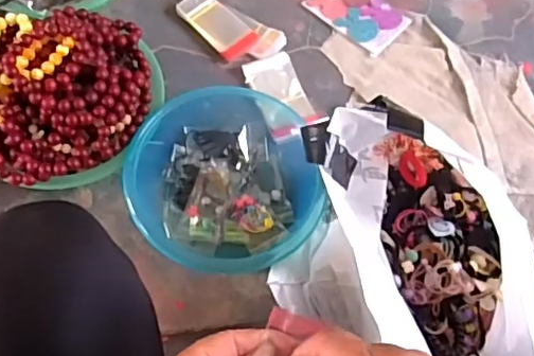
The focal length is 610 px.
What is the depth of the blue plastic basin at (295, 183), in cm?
72.3
